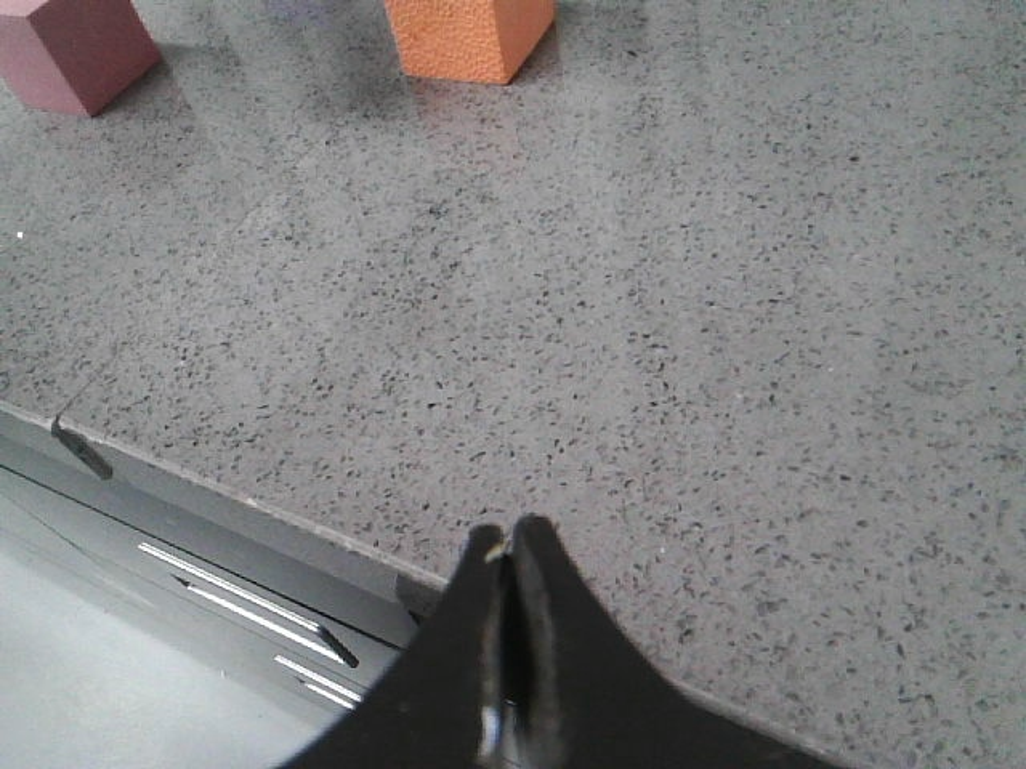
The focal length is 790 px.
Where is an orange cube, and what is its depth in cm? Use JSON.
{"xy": [475, 40], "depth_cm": 37.6}
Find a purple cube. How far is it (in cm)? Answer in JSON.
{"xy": [72, 55], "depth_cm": 41.5}
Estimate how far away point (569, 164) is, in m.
0.34
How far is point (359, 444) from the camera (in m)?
0.27
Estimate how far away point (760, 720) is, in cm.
19.4
